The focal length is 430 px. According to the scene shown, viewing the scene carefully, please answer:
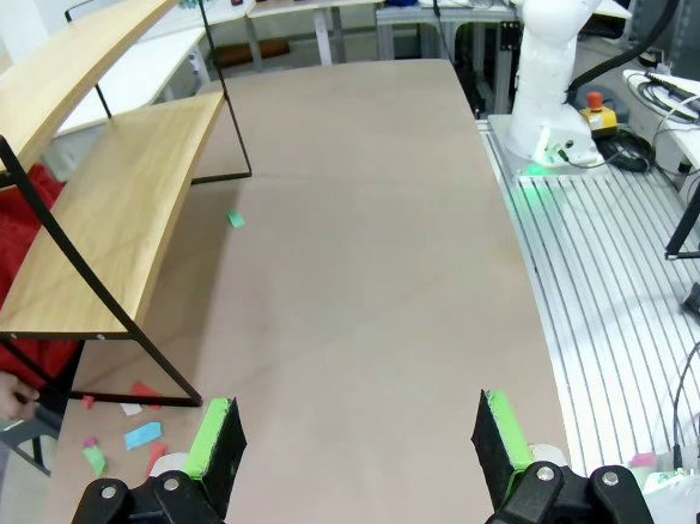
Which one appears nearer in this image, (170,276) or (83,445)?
(83,445)

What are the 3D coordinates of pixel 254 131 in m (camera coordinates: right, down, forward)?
(-0.183, -0.254, 0.801)

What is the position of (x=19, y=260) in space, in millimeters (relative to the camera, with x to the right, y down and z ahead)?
(-517, -8, 543)

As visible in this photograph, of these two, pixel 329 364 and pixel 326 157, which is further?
pixel 326 157

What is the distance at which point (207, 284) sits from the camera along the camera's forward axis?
0.567m

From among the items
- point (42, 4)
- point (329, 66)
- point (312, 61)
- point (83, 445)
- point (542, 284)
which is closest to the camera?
point (83, 445)

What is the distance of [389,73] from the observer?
0.905 meters

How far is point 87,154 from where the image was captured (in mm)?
534

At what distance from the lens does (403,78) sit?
884mm

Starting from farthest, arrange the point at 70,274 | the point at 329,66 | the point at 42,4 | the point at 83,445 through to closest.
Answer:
the point at 42,4 → the point at 329,66 → the point at 83,445 → the point at 70,274

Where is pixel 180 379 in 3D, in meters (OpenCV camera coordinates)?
(-0.169, 0.117, 0.400)

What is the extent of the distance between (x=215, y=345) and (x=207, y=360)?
0.023 meters

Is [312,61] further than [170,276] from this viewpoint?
Yes

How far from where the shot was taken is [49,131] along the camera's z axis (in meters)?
0.232

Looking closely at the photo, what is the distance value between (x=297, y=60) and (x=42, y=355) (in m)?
2.837

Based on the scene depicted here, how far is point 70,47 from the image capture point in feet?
1.122

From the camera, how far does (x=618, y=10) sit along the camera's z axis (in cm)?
148.0

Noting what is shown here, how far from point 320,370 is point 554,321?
0.395 metres

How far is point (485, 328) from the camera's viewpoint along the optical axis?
483 mm

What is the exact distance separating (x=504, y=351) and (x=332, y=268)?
23.9 centimetres

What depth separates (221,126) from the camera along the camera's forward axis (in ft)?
2.722

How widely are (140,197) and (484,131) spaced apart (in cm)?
79.2

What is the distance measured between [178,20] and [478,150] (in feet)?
4.735
